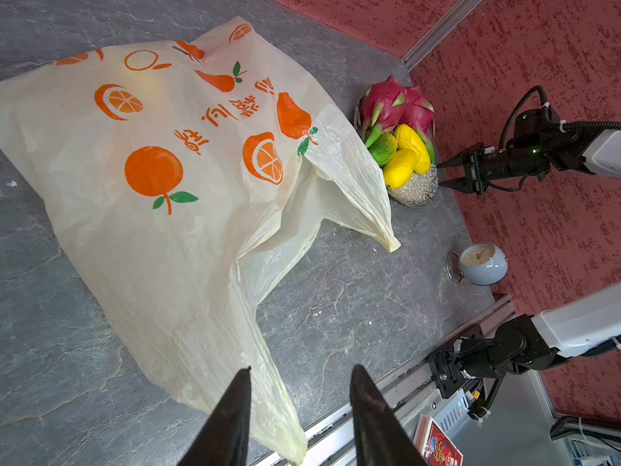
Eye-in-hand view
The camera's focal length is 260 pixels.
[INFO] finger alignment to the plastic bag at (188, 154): left 93 millimeters and up 43 millimeters
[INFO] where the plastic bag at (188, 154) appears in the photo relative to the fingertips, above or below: above
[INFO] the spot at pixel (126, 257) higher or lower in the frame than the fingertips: higher
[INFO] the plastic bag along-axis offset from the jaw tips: 158 millimeters
